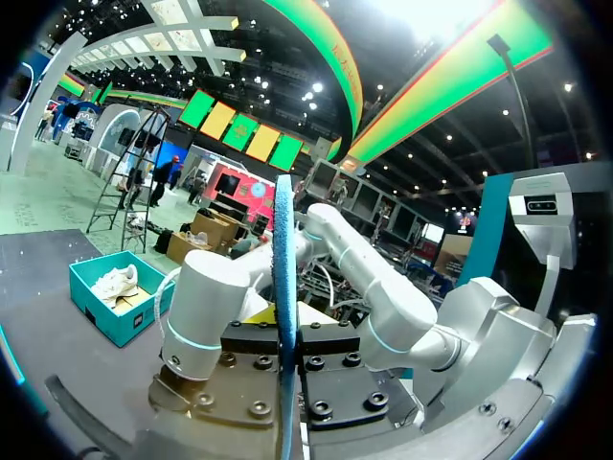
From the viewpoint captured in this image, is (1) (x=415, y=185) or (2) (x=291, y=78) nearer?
(2) (x=291, y=78)

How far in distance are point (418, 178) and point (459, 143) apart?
2.58 meters

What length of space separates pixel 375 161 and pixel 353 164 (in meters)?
1.00

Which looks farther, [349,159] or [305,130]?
[305,130]

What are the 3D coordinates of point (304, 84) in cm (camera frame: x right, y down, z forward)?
(13.0, -407.6, 467.3)

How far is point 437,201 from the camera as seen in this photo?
6428 millimetres

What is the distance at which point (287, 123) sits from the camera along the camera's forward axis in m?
6.79

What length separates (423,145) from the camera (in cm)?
487.1

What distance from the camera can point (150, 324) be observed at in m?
0.55

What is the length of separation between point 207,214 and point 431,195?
7.34 metres

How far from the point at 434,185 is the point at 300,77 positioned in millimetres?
5843

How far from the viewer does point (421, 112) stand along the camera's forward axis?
11.217 ft

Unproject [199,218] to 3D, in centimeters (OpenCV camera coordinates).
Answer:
(-156.8, -17.9, 291.9)

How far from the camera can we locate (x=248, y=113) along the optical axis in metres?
6.59

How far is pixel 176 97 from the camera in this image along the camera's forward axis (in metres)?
6.05

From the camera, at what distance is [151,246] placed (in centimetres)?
268.4

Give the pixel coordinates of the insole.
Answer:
(284,288)
